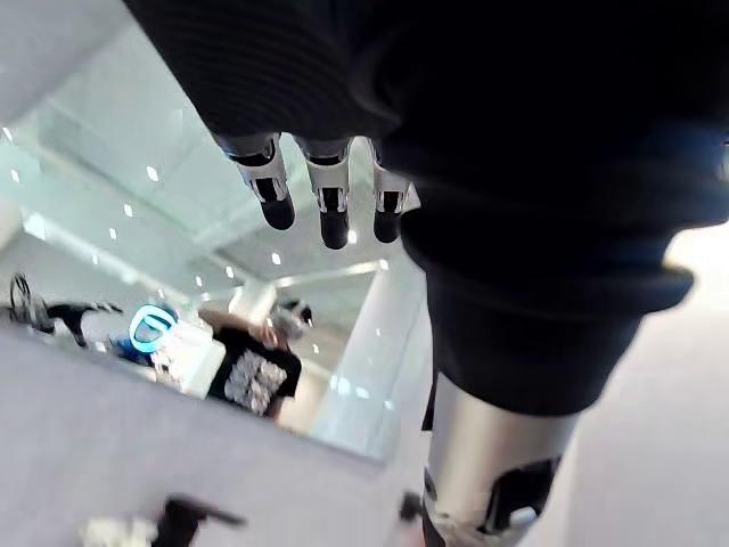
From where this photo was taken, how far away is point (531, 521) in cm?
=> Around 8.0 centimetres.
I'd like the distance from the camera to point (347, 498). Use cm.
=> Around 69.0 centimetres.
Give the depth of point (247, 89) relative to the camera. Use cm.
=> Around 5.6 centimetres.
depth from camera for point (71, 472)
Use cm.
=> Around 38.4 centimetres.
the depth at point (337, 125) in cm?
=> Around 6.1 centimetres.
